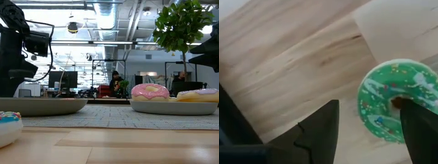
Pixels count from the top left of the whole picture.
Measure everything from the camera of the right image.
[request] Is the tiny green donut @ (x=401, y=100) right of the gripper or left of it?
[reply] right
